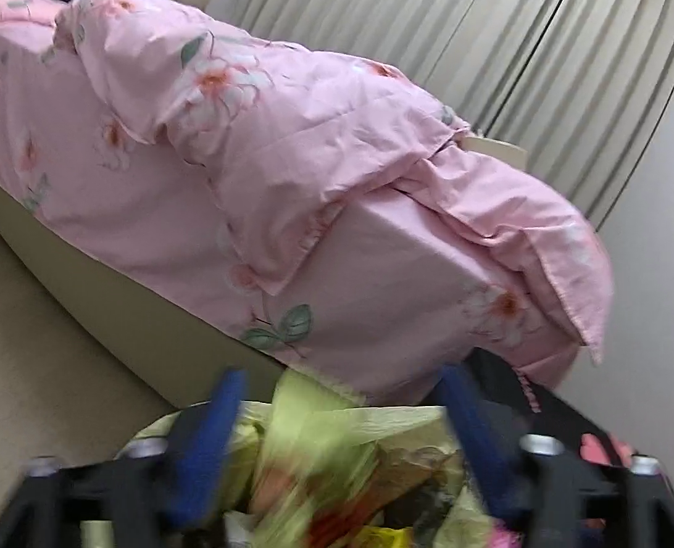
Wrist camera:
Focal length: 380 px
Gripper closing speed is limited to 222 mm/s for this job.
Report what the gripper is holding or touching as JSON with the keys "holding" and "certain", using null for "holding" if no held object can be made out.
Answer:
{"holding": null, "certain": false}
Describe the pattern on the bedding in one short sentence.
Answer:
It has a print of pale flowers with orange-red centers and green leaves.
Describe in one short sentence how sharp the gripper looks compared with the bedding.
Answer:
The gripper is blurry, while the bedding looks fairly sharp.
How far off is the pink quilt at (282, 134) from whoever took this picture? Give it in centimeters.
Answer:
36
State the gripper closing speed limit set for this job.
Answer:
222 mm/s
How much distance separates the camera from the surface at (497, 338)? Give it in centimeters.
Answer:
44
